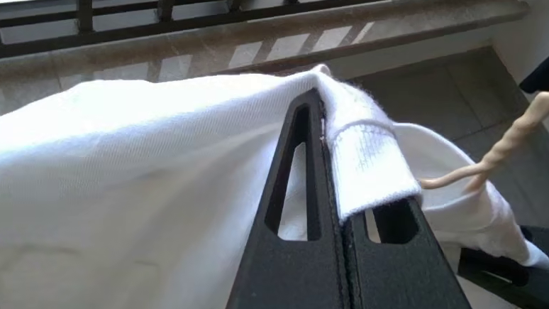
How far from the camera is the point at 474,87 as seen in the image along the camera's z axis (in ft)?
4.660

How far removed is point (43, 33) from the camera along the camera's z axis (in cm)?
70.2

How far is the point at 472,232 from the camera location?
0.674ft

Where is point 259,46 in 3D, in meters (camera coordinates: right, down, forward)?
(-0.028, -0.213, 0.900)

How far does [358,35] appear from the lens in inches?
38.95

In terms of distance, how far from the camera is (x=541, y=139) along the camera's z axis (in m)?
1.363

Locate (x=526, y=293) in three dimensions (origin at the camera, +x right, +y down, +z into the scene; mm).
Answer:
(121, 67, 222)

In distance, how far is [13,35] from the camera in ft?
2.255

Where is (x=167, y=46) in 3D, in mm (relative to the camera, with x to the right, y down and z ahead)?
(-194, -196, 830)

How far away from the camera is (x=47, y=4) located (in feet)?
2.361

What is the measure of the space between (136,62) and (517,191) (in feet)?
3.593

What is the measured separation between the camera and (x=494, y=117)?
1.391 meters

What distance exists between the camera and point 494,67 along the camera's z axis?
142.2 cm
